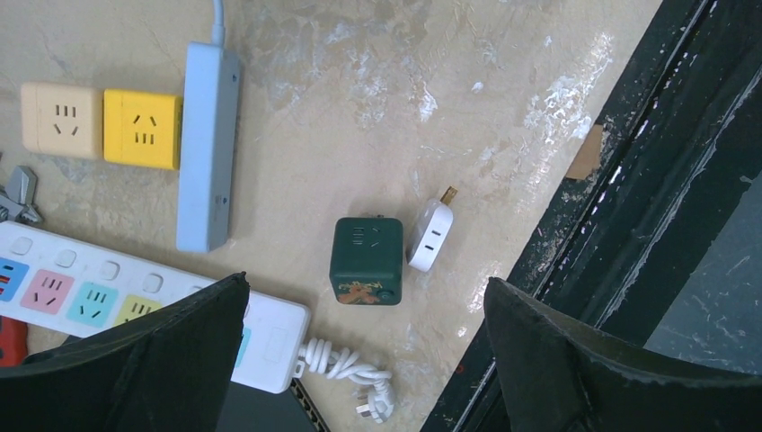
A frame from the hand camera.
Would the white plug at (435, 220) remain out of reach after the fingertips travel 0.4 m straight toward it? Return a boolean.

False

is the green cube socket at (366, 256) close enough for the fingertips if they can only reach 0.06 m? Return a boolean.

False

